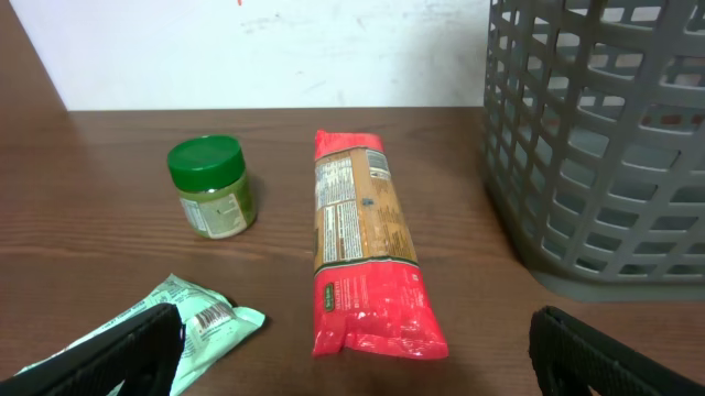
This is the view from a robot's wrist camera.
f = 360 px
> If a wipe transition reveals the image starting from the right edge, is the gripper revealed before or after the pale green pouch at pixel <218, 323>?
before
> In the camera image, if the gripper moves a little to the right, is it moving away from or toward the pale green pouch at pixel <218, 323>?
away from
